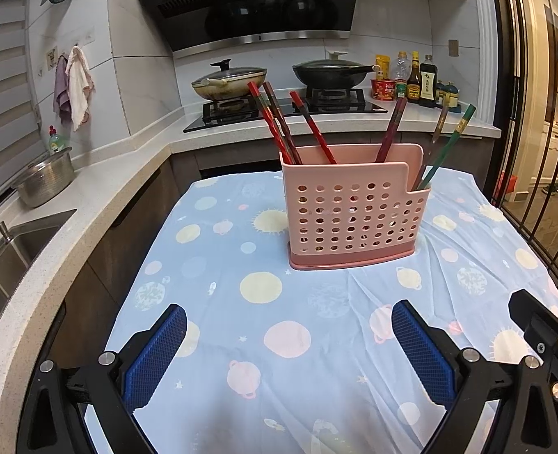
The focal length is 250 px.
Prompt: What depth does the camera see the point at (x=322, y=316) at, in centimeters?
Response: 27.0

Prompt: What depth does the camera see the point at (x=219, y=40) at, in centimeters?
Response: 96.3

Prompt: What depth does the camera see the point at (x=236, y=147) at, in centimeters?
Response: 78.9

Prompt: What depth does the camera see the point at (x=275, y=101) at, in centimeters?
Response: 27.7

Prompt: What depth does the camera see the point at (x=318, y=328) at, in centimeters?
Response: 25.9

